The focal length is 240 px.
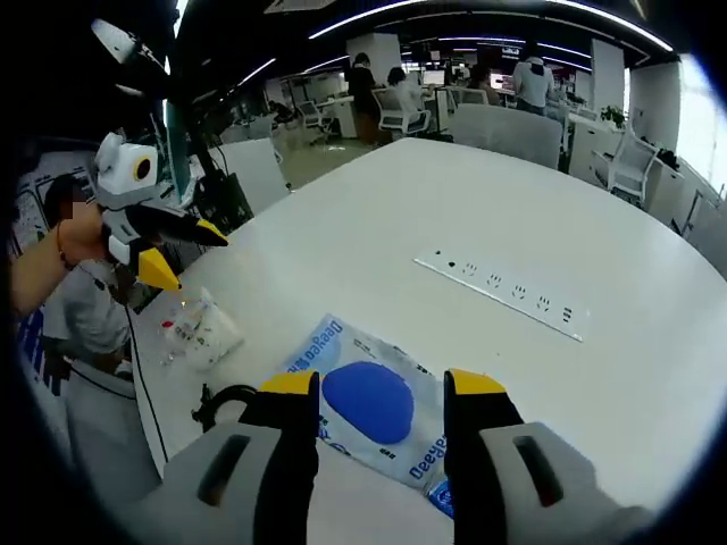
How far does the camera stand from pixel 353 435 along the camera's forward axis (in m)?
0.200

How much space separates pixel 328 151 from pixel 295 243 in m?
3.600

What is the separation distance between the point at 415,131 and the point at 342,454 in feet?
9.636

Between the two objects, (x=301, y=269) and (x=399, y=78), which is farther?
(x=399, y=78)

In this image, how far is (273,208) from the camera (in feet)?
1.977

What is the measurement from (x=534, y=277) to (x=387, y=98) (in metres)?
2.798

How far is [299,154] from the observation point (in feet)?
12.276

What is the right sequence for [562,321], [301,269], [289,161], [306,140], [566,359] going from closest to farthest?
[566,359] < [562,321] < [301,269] < [289,161] < [306,140]

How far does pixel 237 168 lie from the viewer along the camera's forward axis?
1.632m

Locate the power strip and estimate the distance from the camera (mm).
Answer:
(500, 293), 306 mm

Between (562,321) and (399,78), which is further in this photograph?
(399,78)

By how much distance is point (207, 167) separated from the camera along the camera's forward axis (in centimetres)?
50.4

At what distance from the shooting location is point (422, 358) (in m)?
0.261

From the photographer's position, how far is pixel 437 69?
7.870 ft

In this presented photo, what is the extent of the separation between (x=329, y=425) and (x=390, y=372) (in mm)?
90

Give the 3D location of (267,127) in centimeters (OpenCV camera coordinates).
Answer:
(-118.7, -148.9, 210.5)

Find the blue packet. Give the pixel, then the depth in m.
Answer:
[370,403], 0.220 m

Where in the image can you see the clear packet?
[199,329]

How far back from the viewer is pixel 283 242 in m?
0.473

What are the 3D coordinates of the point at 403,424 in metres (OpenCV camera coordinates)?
(0.027, 0.159, 0.199)
